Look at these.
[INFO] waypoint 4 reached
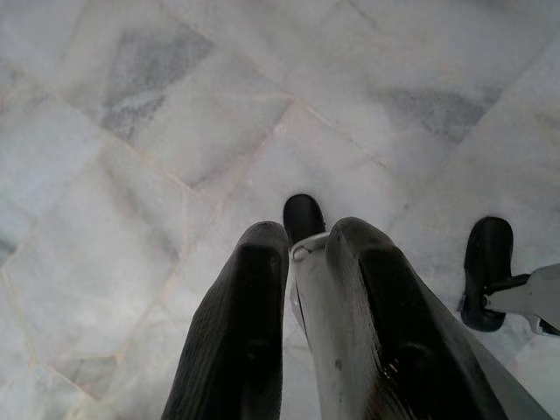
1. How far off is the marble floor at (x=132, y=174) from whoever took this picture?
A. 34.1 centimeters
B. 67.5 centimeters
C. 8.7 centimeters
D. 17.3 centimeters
B.
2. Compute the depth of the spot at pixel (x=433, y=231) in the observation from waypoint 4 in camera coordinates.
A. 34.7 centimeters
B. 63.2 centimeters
B.
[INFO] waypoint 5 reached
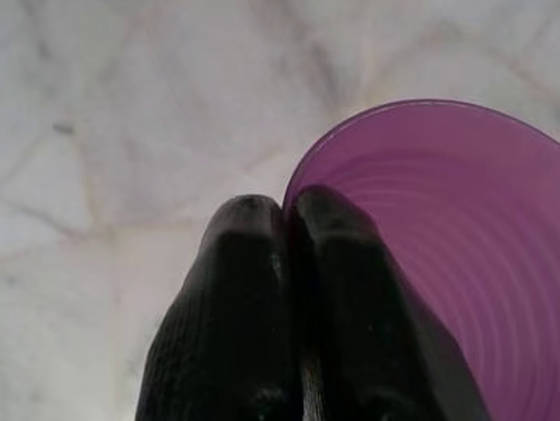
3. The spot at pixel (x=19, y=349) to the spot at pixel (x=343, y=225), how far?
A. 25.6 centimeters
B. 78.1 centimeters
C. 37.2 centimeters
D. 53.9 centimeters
B.
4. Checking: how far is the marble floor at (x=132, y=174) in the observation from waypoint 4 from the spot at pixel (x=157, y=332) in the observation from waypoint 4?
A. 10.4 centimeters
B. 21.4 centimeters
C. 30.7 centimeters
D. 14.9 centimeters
C.
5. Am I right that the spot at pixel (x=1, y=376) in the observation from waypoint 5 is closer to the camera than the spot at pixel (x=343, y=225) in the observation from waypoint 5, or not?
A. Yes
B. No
B.
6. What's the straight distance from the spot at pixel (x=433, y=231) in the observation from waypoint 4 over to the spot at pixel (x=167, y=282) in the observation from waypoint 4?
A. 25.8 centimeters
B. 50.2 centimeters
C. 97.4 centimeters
B.
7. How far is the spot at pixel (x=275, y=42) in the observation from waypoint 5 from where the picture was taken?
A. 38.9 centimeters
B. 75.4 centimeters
B.
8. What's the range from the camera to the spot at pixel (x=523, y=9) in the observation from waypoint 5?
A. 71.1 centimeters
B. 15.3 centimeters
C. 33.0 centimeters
A.
